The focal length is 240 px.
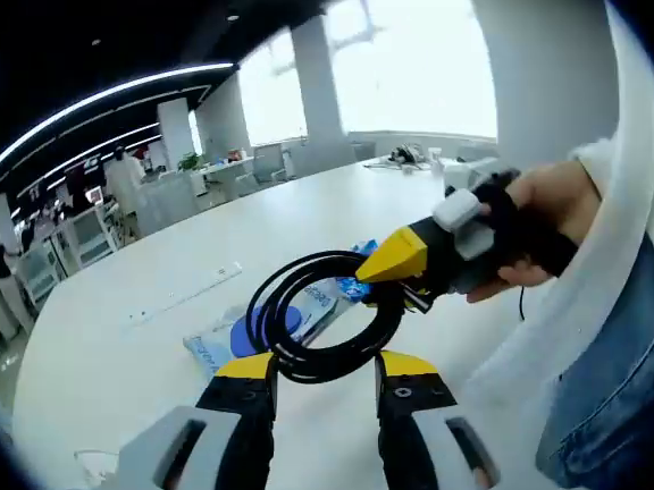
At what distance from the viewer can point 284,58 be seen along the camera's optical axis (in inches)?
107.13

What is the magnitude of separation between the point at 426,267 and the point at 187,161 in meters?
3.865

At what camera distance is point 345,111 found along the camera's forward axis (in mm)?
2529

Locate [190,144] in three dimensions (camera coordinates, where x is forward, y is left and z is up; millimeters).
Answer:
(4784, 3330, 2464)

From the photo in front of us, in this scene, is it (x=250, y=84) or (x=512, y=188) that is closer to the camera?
(x=512, y=188)

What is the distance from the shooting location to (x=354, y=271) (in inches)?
6.67

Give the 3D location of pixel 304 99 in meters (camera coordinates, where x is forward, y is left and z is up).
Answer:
(2.771, 0.295, 1.952)

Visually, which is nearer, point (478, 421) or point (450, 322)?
point (478, 421)

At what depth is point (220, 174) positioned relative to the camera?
3508 millimetres

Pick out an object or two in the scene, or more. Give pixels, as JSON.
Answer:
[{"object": "coiled black rubber cable", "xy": [317, 320]}, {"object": "bright blue plastic pack", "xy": [355, 284]}, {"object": "wide white counter", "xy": [126, 354]}]

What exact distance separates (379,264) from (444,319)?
0.219m

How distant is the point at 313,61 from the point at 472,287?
3260 millimetres

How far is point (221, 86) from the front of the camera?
13.606ft

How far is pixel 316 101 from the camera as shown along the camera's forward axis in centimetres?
267.2

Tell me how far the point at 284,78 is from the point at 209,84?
2.659 metres

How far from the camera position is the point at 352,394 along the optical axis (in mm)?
220

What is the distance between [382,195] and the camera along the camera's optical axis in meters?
0.823

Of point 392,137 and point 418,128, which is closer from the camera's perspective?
point 418,128
